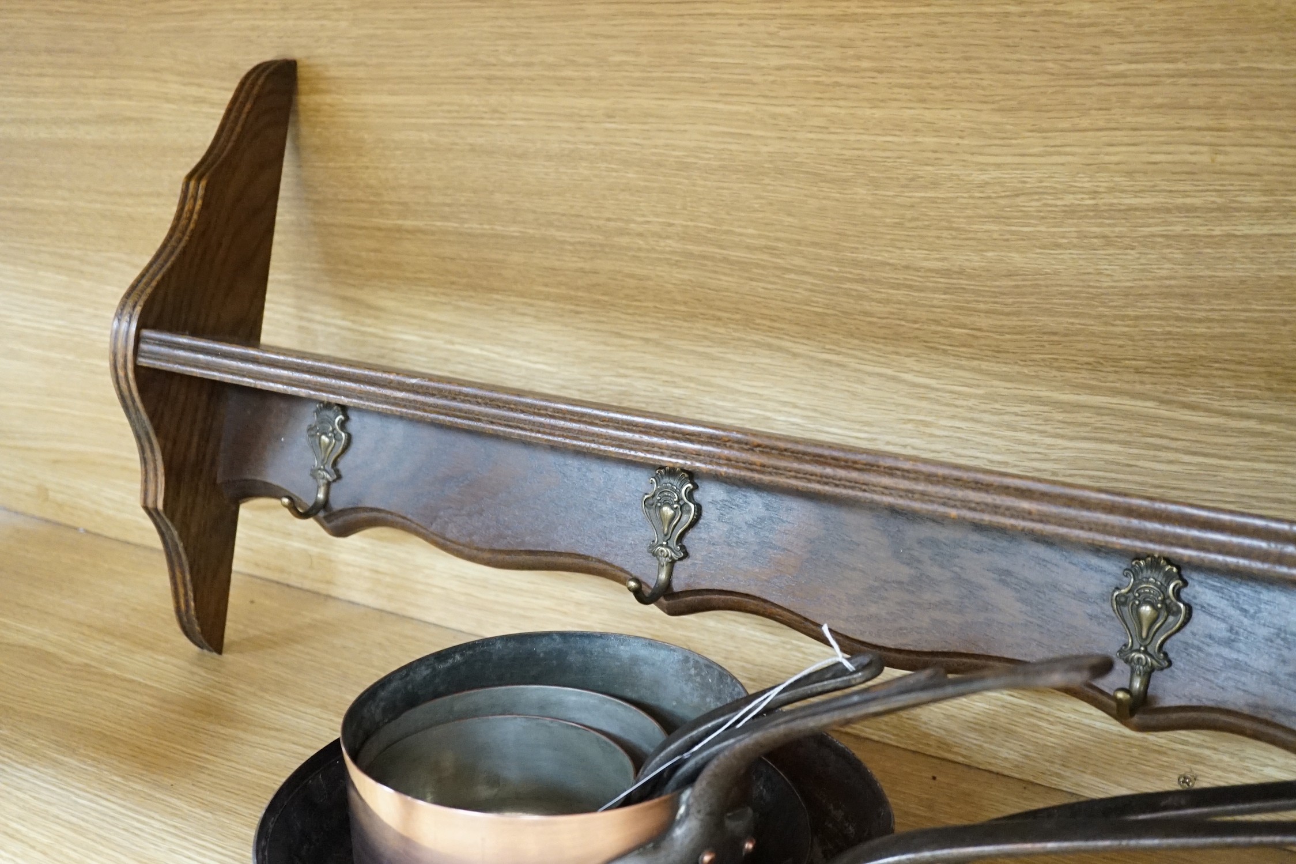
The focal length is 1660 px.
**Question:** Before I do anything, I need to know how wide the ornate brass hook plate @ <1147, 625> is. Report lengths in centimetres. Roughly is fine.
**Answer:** 3 centimetres

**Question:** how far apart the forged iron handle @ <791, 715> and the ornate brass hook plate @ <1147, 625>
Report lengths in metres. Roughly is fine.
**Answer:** 0.20 metres

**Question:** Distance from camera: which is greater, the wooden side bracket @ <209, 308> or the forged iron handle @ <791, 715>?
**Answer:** The wooden side bracket

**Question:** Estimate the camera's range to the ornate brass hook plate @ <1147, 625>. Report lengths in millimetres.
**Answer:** 743 millimetres

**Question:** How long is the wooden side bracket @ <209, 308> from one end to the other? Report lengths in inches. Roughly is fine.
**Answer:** 14 inches

